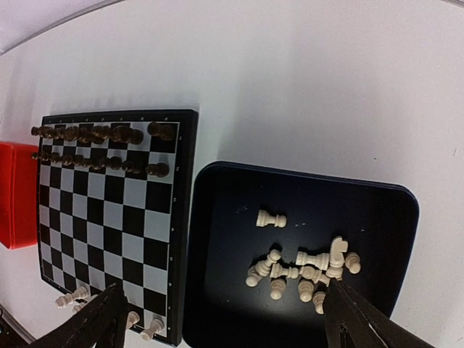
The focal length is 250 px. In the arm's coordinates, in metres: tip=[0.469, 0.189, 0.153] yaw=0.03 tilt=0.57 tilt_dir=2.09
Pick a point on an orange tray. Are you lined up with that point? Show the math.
Orange tray: at (18, 170)
Where the gripper would land: (269, 231)
Offset right in the image ≈ -0.380 m
Offset up in the image ≈ 0.072 m
Image right, in the arm's axes = (cos(yaw), sin(yaw)) = (cos(0.03), sin(0.03)) = (1.000, 0.030)
Image up, in the arm's axes = (-sin(yaw), cos(yaw)) = (-0.030, 1.000)
Move = offset right × image right + offset up × image up = -0.380 × (1.000, 0.030) + 0.072 × (-0.030, 1.000) = (-0.382, 0.061) m
Target = tip + move = (0.469, 0.189) + (-0.382, 0.061) = (0.087, 0.250) m
Length of the move = √((-0.382)² + 0.061²) = 0.387 m
Lined up (within 0.02 m)? 0.387 ≥ 0.02, so no
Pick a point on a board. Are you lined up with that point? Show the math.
Board: at (112, 226)
Where the gripper would land: (269, 231)
Offset right in the image ≈ -0.185 m
Offset up in the image ≈ -0.002 m
Image right, in the arm's axes = (cos(yaw), sin(yaw)) = (cos(0.03), sin(0.03)) = (1.000, 0.030)
Image up, in the arm's axes = (-sin(yaw), cos(yaw)) = (-0.030, 1.000)
Move = offset right × image right + offset up × image up = -0.185 × (1.000, 0.030) + (-0.002) × (-0.030, 1.000) = (-0.185, -0.008) m
Target = tip + move = (0.469, 0.189) + (-0.185, -0.008) = (0.284, 0.181) m
Length of the move = √((-0.185)² + (-0.008)²) = 0.185 m
Lined up (within 0.02 m)? 0.185 ≥ 0.02, so no
